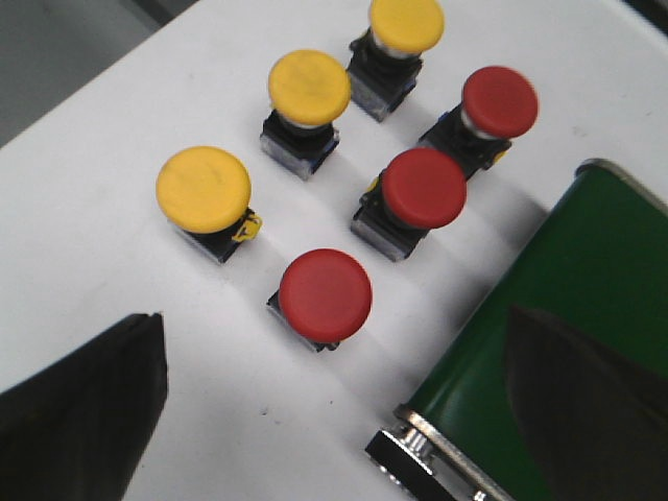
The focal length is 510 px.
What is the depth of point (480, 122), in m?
0.241
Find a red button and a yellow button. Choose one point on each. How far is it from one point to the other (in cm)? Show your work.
Red button: at (326, 286), depth ≈ 20.7 cm
Yellow button: at (309, 84), depth ≈ 23.1 cm
Difference in the image plane ≈ 8.9 cm
Depth difference = 23.1 − 20.7 = 2.4 cm
Distance = √(difference in the image plane² + depth difference²) = √(8.9² + 2.4²) = 9.2 cm
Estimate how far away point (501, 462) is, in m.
0.203
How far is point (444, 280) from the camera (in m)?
0.294
